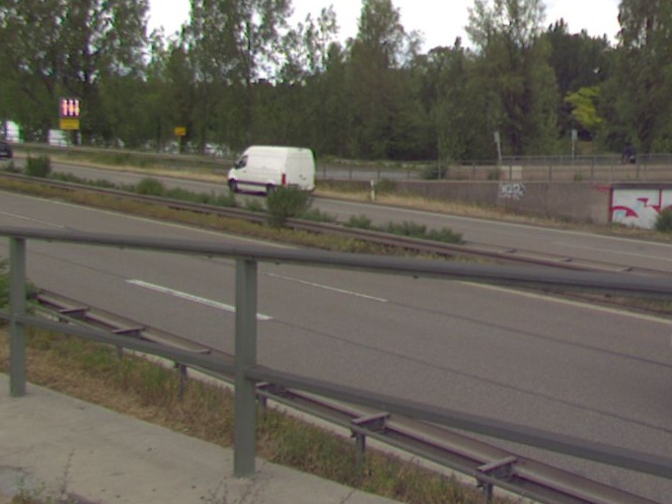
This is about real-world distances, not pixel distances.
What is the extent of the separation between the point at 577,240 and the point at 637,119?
19.9m

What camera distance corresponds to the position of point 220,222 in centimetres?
3672

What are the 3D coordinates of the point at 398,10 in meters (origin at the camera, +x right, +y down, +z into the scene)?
(4.64, -17.77, 74.14)

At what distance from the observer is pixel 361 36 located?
73.5 metres

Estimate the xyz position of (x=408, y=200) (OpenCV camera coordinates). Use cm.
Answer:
(373, -254, 5090)

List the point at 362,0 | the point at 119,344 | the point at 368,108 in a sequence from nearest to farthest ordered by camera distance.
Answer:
the point at 119,344 → the point at 368,108 → the point at 362,0

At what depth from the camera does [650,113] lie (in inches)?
2134

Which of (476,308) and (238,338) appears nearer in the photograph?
(238,338)

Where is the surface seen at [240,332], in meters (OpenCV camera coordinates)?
(-1.73, 1.47, 19.70)

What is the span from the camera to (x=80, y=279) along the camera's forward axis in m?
26.2

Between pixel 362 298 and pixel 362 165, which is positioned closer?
pixel 362 298

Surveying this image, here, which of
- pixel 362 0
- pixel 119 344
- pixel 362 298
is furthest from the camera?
pixel 362 0

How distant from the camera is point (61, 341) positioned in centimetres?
1762

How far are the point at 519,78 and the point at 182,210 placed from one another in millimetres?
32874

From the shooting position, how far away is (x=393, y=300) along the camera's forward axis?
77.3 feet

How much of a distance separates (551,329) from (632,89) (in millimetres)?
37490

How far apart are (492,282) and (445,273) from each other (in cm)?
179

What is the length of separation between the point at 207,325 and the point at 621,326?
9.16 metres

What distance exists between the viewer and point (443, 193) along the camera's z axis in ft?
161

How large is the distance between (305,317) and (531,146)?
52.6 metres

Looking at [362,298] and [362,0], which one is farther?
[362,0]

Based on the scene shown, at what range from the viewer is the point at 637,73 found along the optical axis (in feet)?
176

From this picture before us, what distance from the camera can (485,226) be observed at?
42018 mm
